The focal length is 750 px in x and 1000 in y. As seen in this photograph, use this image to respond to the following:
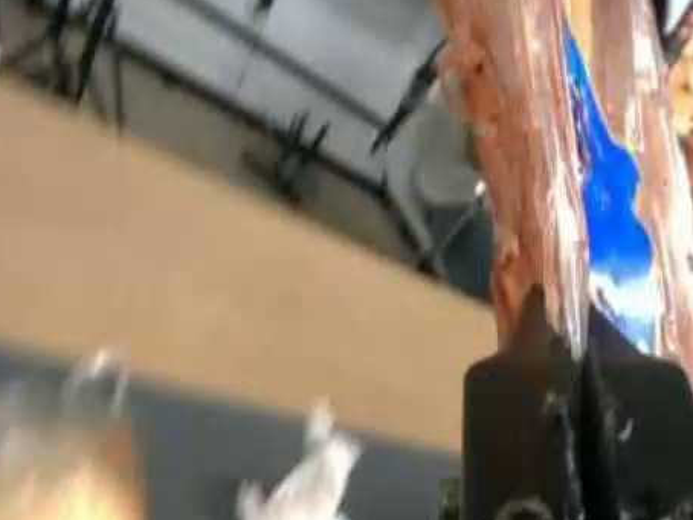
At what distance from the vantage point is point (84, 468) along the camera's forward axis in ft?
1.15

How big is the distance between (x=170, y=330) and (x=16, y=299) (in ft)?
0.32

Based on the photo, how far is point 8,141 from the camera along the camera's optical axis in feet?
2.08

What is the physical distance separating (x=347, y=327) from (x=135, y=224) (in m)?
0.20

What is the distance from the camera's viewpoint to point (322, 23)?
3.19 metres

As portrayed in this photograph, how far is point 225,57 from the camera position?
10.121 ft

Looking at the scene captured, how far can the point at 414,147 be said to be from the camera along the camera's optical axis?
7.402 feet

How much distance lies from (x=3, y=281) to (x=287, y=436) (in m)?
0.20

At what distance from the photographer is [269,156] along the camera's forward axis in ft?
10.73

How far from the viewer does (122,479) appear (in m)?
0.36

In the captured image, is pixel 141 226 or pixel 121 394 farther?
pixel 141 226

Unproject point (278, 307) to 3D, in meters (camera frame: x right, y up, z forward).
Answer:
(-0.057, -0.033, 0.682)

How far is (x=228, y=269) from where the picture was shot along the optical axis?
2.218 ft

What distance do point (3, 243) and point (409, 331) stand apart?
39.5 cm

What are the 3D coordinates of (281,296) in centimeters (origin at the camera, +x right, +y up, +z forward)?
(-5.6, -2.6, 69.8)

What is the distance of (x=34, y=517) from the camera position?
32.1cm

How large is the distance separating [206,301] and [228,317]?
1.9 cm

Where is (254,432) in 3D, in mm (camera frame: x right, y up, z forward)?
(-63, -91, 536)

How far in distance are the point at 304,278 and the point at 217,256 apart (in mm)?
99
